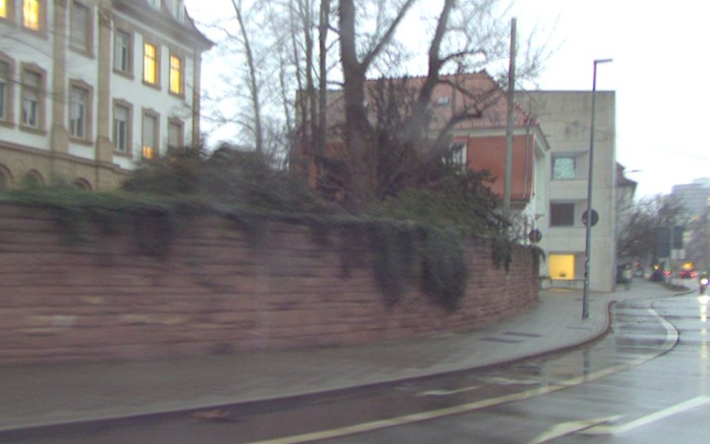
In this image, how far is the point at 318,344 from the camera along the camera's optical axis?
15.5 meters

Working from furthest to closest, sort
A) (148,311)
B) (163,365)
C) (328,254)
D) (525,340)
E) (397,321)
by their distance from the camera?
1. (525,340)
2. (397,321)
3. (328,254)
4. (148,311)
5. (163,365)

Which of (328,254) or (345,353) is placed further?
(328,254)

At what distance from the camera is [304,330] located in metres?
15.2

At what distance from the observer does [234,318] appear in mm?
13947

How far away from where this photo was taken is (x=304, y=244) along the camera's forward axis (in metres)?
15.3

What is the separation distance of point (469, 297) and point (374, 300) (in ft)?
16.1

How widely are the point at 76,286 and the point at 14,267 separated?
978 millimetres

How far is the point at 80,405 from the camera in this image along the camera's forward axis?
341 inches

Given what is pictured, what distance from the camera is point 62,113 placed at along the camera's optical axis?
3892 cm

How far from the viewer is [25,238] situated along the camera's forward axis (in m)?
11.5

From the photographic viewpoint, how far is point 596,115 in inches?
2399

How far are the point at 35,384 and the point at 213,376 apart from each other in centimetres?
240

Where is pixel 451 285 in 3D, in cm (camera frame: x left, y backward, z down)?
(-216, -1913, 139)

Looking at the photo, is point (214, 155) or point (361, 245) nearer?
point (214, 155)

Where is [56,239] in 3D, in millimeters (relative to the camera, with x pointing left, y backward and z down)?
(4394, -11816, 234)

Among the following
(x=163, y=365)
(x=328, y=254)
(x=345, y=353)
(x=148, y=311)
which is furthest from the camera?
(x=328, y=254)

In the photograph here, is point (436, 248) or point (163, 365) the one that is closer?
point (163, 365)

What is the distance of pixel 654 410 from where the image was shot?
33.2ft

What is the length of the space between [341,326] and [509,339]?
15.3 ft

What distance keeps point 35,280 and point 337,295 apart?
20.2 ft

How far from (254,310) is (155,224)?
2444mm

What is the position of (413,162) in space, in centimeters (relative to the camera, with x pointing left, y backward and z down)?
(-178, -2654, -177)
